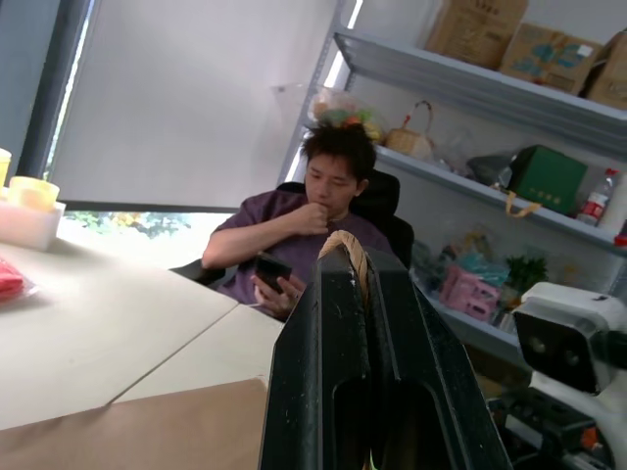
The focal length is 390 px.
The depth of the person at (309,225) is 102.9cm.
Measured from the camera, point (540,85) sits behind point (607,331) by 116.9cm.
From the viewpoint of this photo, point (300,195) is 112.2cm away.
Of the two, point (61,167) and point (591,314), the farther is point (61,167).
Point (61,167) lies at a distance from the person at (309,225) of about 61.6cm.
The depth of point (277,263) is 85.9cm.
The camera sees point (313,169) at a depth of 103.5cm.
